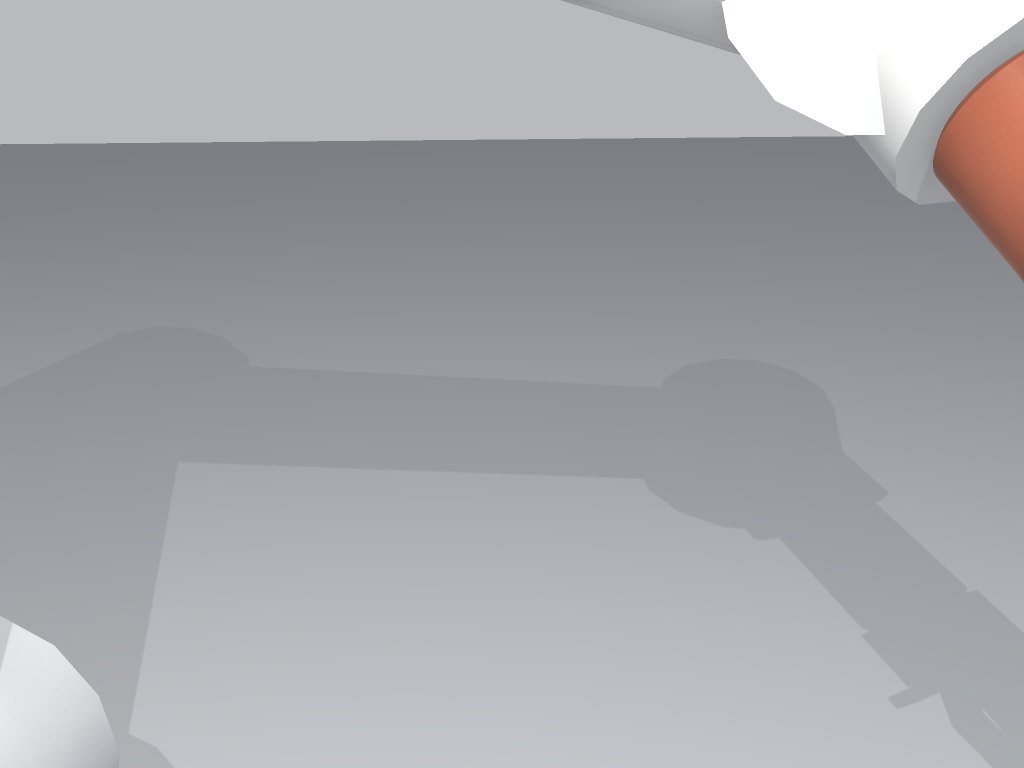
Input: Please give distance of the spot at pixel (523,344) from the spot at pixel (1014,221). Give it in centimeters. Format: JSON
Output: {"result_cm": 104.5}
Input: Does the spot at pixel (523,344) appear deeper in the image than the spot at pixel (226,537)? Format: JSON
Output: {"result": true}
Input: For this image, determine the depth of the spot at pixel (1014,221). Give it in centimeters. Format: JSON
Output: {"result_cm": 28.9}
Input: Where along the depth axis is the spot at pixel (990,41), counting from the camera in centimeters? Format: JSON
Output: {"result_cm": 28.4}
